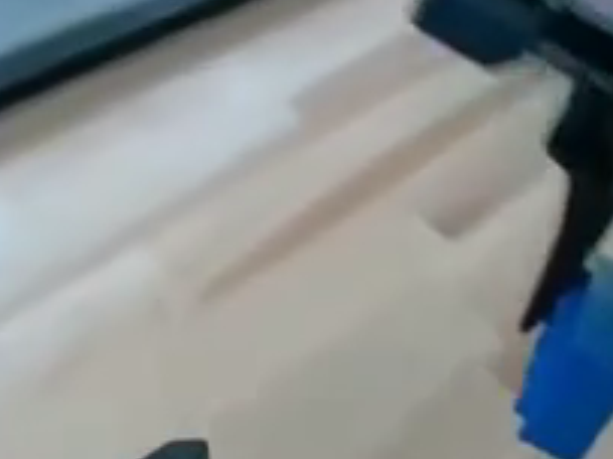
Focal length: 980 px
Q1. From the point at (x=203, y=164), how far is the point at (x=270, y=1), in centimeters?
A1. Roughly 13.5 cm in a straight line.

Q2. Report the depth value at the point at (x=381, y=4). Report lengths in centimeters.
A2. It's about 56.6 cm away.

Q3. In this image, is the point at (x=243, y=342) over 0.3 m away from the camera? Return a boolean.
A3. true

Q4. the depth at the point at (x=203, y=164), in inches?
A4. About 18.0 in.

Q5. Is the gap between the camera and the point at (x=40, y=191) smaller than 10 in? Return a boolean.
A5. false

